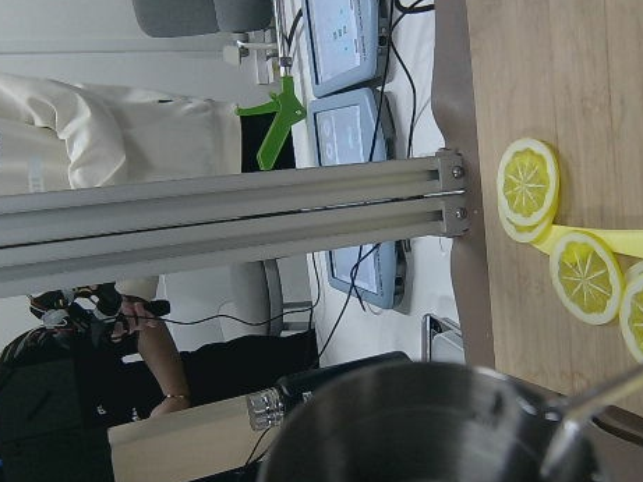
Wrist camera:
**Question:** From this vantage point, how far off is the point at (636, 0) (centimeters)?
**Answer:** 33

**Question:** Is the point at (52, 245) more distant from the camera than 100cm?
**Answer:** No.

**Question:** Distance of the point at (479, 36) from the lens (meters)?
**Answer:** 0.46

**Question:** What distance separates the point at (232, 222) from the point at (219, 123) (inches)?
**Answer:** 37

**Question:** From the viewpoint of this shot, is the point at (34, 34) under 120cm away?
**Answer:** No.

